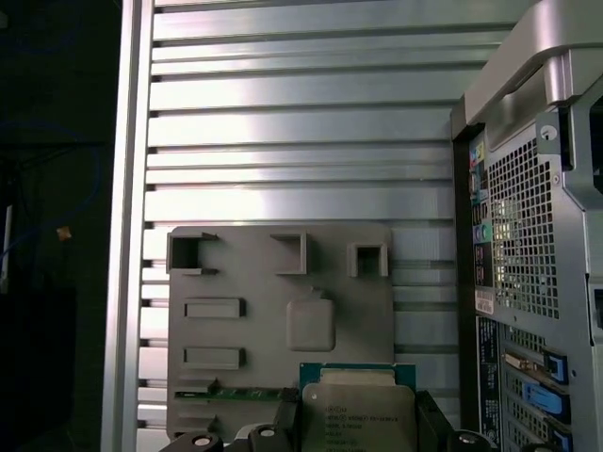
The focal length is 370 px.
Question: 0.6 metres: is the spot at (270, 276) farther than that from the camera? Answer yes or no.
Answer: no

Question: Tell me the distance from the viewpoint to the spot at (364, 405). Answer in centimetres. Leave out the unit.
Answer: 12.7

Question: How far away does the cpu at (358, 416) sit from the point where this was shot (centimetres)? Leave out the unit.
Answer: 12.6

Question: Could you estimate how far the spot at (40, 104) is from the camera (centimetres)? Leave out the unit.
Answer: 133.3

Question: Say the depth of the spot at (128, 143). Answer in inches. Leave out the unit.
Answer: 15.6

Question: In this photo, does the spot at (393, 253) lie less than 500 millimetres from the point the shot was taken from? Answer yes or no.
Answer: yes

